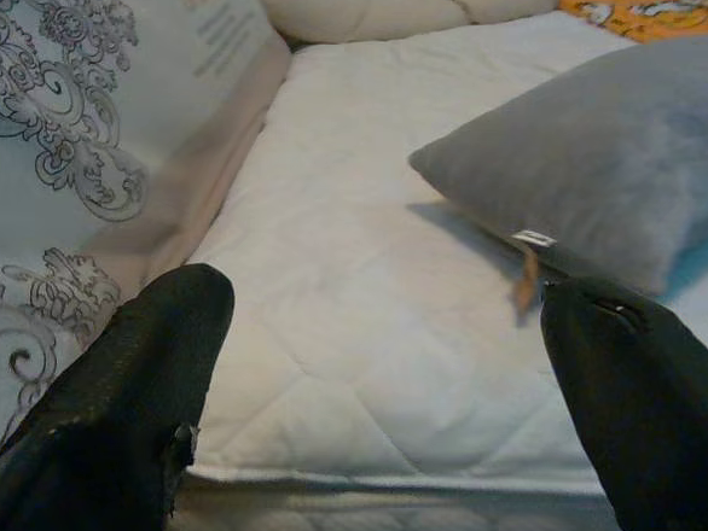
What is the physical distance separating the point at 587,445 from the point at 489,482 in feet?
1.083

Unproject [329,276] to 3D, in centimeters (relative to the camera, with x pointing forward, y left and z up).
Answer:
(49.3, 2.5, -1.2)

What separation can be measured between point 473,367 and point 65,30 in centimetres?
47.3

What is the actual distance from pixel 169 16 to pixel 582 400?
0.720 m

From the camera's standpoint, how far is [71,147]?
411 millimetres

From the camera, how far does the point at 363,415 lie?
0.391 meters

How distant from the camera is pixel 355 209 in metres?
0.591

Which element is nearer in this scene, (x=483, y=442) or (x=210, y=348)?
(x=210, y=348)

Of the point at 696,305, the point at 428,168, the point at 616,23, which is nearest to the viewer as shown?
the point at 696,305

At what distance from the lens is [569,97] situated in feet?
1.390

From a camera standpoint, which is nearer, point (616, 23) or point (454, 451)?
point (454, 451)

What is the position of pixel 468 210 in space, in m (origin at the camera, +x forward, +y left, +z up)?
(0.465, -0.106, 0.051)

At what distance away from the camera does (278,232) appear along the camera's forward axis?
0.564m

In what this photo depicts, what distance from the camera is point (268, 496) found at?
1.340 ft

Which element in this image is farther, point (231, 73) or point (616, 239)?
point (231, 73)

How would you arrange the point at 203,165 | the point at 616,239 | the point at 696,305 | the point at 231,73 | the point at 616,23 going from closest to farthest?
the point at 616,239, the point at 696,305, the point at 203,165, the point at 231,73, the point at 616,23

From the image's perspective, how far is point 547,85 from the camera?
47.1 cm

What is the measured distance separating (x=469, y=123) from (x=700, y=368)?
449mm

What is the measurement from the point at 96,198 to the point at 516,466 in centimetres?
41.7

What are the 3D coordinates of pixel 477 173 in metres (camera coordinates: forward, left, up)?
(0.445, -0.111, 0.083)

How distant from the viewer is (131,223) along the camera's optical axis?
1.595ft

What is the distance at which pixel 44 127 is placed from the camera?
386mm

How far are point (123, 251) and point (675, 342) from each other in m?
0.480
